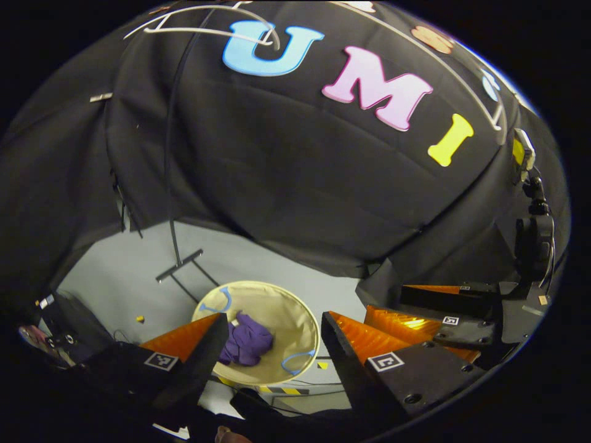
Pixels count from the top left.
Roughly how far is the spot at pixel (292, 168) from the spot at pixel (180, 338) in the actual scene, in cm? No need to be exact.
The distance is about 73 cm.

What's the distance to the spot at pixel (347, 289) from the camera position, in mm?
I'd say 989 mm.

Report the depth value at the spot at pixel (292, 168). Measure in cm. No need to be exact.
That's 74 cm.

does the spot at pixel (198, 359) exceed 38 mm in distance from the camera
Yes.

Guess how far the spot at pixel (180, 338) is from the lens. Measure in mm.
Roughly 84 mm from the viewpoint.

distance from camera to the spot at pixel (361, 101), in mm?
Looks like 526 mm.

